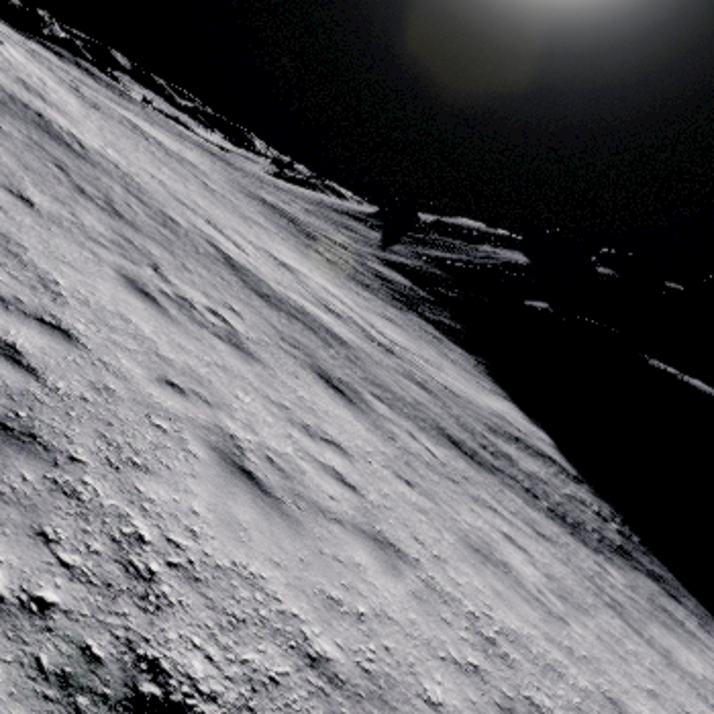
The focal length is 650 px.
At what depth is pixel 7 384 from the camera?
4708mm

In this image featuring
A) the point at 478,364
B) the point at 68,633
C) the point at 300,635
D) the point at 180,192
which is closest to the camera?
the point at 68,633

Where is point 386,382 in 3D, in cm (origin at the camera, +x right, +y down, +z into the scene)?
(60, 61, 1598)

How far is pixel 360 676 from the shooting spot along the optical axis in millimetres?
4694

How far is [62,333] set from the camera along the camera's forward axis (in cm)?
613

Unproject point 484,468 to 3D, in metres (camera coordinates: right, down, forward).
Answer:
(2.64, 2.40, 14.65)

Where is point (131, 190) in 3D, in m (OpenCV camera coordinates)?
(-5.80, -4.25, 15.99)

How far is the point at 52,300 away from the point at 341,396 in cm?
600

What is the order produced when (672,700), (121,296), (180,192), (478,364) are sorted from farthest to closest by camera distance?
(478,364)
(180,192)
(672,700)
(121,296)

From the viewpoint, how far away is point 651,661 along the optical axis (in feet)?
33.0

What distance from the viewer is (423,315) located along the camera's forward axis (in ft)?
104

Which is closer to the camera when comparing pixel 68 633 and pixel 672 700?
pixel 68 633

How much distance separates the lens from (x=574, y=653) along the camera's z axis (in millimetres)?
8130

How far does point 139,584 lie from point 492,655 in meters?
4.00

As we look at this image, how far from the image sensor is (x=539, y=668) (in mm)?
7049

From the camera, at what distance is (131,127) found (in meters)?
29.3

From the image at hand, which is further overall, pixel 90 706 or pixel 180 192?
pixel 180 192

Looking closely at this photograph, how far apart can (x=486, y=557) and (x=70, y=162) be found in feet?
38.7

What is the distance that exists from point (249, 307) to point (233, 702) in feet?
33.4

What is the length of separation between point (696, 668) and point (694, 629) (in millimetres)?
2763

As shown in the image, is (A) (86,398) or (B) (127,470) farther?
(A) (86,398)

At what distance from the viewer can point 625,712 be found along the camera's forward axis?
298 inches

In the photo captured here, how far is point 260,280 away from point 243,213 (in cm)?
1212
